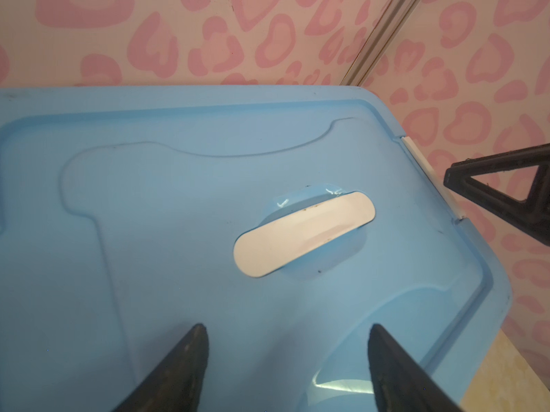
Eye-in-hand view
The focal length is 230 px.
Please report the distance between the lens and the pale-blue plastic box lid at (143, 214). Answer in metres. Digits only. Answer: 0.118
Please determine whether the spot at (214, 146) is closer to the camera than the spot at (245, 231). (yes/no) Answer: No
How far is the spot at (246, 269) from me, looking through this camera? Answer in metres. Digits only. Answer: 0.122
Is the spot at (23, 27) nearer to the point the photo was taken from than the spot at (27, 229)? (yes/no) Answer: No
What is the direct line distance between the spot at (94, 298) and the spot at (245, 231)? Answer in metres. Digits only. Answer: 0.070
